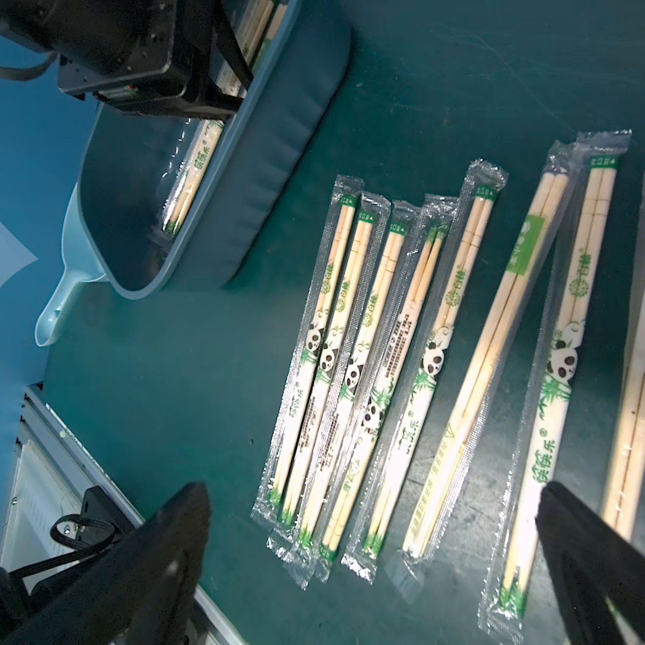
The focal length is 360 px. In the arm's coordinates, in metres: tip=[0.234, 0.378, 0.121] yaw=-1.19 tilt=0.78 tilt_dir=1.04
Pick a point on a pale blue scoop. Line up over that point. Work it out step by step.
Pale blue scoop: at (55, 313)
Going straight down, the gripper lands at: (473, 440)
Offset right in the picture ≈ -0.419 m
Offset up in the picture ≈ 0.080 m
Picture right, in the arm's axes = (cos(yaw), sin(yaw)) = (cos(-1.19), sin(-1.19)) = (0.372, -0.928)
Picture up, in the arm's axes = (-sin(yaw), cos(yaw)) = (0.928, 0.372)
Move = offset right · picture right + offset up · picture up = -0.419 · (0.372, -0.928) + 0.080 · (0.928, 0.372) = (-0.082, 0.419) m
Target = tip + move = (0.234, 0.378) + (-0.082, 0.419) = (0.152, 0.797) m
Length of the move = √((-0.082)² + 0.419²) = 0.427 m
Lined up already (within 0.02 m)? 0.427 ≥ 0.02, so no
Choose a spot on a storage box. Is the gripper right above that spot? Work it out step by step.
Storage box: at (274, 140)
Going straight down, the gripper lands at: (473, 440)
Offset right in the picture ≈ -0.111 m
Offset up in the picture ≈ 0.168 m
Picture right, in the arm's axes = (cos(yaw), sin(yaw)) = (cos(-1.19), sin(-1.19)) = (0.372, -0.928)
Picture up, in the arm's axes = (-sin(yaw), cos(yaw)) = (0.928, 0.372)
Move = offset right · picture right + offset up · picture up = -0.111 · (0.372, -0.928) + 0.168 · (0.928, 0.372) = (0.115, 0.166) m
Target = tip + move = (0.234, 0.378) + (0.115, 0.166) = (0.349, 0.544) m
Length of the move = √(0.115² + 0.166²) = 0.202 m
Lined up (within 0.02 m)? 0.202 ≥ 0.02, so no
